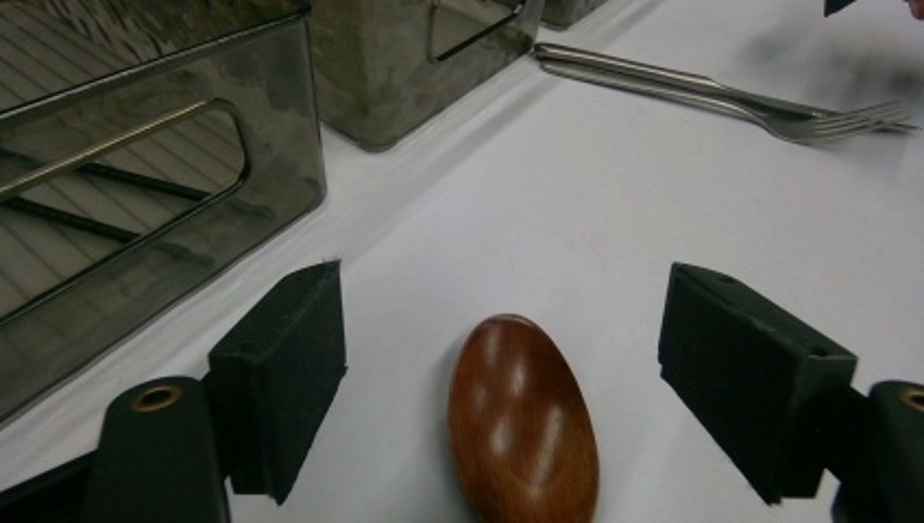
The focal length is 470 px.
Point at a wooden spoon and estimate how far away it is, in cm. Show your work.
Position in the image: (524, 419)
Opposite edges: (447, 418), (589, 418)
Size in pixels = 589 − 447 = 142 px
Real size ≈ 4.2 cm
Distance from the camera = focal length × real size / size in pixels = 470 × 4.2 / 142 = 13.9 cm
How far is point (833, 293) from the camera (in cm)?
19.5
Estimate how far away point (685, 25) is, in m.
0.349
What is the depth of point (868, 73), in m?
0.325
